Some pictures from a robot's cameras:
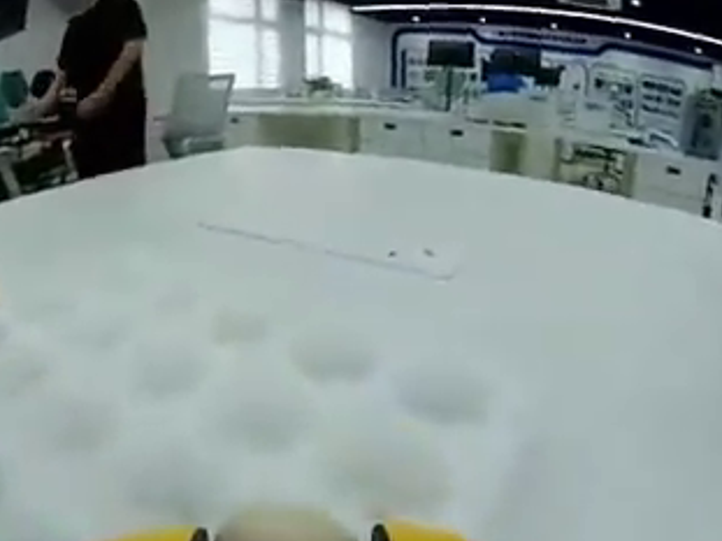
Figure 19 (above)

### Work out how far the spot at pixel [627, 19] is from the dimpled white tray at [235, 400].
21.1 ft

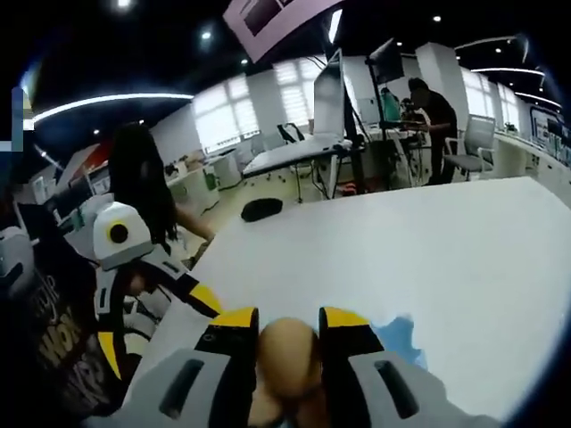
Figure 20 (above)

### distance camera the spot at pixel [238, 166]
13.5 ft

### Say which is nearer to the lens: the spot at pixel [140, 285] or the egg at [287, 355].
the egg at [287, 355]

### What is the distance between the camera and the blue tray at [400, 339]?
0.4 ft

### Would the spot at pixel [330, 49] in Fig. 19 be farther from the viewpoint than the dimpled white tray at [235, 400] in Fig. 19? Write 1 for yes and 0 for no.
1

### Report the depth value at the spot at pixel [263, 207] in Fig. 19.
2.0 ft

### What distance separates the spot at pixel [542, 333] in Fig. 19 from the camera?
1.0 ft

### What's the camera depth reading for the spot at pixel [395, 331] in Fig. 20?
0.4 ft

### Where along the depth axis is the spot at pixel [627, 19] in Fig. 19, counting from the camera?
15.5 ft

